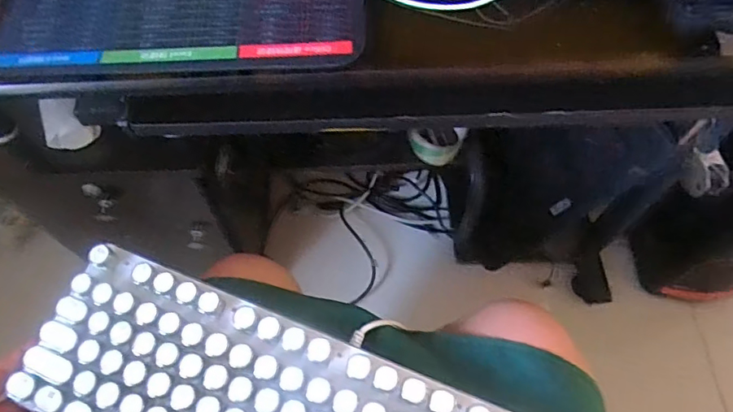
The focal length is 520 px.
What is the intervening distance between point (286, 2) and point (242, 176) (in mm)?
631

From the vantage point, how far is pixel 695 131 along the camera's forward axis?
675mm

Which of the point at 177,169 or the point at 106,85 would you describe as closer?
the point at 106,85

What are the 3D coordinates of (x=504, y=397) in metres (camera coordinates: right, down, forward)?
(0.097, 0.137, 0.390)

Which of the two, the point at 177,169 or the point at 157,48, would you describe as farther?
the point at 177,169

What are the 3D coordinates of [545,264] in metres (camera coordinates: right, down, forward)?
(0.313, 0.102, 0.967)

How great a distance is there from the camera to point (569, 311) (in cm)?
99.7

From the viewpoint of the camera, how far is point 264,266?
454 mm

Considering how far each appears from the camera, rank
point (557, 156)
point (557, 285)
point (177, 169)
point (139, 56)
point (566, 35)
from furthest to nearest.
point (557, 285) → point (557, 156) → point (177, 169) → point (566, 35) → point (139, 56)

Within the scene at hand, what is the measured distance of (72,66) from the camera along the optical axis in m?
0.332

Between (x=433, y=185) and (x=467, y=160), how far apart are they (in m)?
0.246

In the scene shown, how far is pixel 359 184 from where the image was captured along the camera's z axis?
1.047 metres

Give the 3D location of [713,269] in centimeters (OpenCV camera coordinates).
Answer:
(55.7, 10.1, 90.7)

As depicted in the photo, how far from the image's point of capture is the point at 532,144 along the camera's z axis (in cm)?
82.0

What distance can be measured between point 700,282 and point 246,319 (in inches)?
33.52

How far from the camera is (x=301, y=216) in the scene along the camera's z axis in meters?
1.029

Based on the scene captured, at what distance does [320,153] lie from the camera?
1.020m

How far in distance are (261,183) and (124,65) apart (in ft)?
2.131

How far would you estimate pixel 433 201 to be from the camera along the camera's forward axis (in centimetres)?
105.0

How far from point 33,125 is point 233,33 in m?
0.384

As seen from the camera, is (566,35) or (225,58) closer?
(225,58)

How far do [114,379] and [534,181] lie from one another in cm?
68.1

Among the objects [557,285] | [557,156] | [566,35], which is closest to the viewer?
[566,35]
